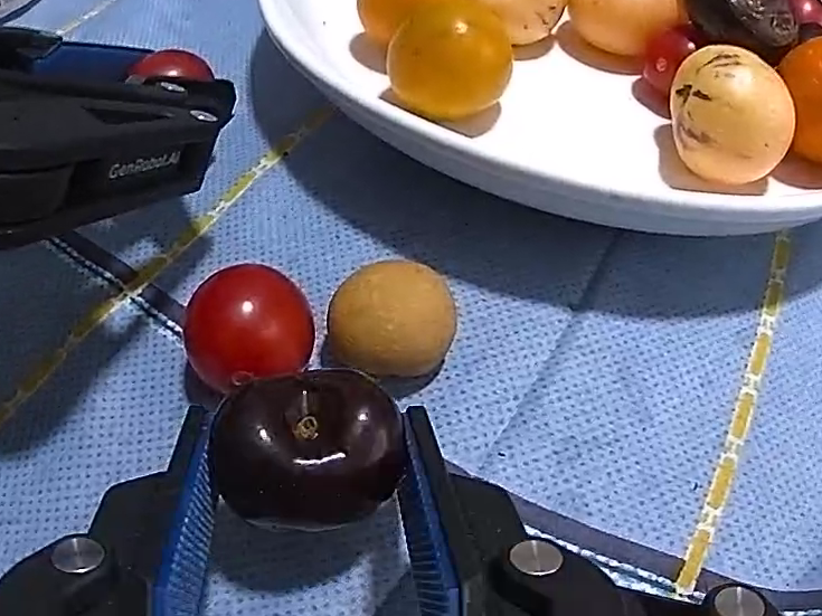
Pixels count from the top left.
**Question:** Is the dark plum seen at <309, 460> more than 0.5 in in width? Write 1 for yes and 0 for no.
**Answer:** 1

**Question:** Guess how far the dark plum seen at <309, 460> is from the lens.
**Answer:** approximately 0.10 m

